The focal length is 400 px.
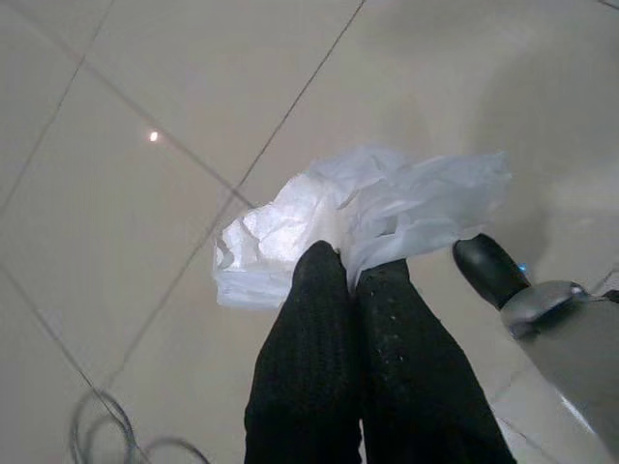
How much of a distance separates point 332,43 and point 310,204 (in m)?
0.663

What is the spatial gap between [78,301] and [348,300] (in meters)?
1.038

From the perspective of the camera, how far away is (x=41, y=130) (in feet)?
3.083

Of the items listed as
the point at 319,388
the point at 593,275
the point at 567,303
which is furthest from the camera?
the point at 593,275

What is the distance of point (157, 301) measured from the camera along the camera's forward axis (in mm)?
849

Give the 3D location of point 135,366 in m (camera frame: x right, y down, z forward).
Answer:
(-0.398, 0.306, 0.883)

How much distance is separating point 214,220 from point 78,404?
0.609 metres

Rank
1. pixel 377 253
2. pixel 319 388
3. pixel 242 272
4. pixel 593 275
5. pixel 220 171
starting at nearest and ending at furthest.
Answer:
pixel 319 388 → pixel 377 253 → pixel 242 272 → pixel 593 275 → pixel 220 171

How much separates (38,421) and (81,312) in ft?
1.171

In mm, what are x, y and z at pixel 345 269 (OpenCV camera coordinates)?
(7, 8, 79)

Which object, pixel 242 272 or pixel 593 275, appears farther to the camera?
pixel 593 275

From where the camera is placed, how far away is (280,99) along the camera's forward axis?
740mm

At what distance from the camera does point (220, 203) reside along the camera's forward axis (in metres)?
0.785

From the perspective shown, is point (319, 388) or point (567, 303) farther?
point (567, 303)

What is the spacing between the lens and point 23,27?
3.055 feet

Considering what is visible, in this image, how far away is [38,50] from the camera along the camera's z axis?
0.923 metres

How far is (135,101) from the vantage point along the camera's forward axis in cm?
85.7

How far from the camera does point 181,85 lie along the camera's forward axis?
0.826 m

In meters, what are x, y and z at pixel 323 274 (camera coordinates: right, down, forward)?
(0.002, 0.008, 0.074)

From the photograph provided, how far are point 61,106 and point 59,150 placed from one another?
10.1cm

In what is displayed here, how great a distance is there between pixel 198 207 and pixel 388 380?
0.792 metres

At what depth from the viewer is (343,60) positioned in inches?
27.20

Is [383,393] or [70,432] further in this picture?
[70,432]
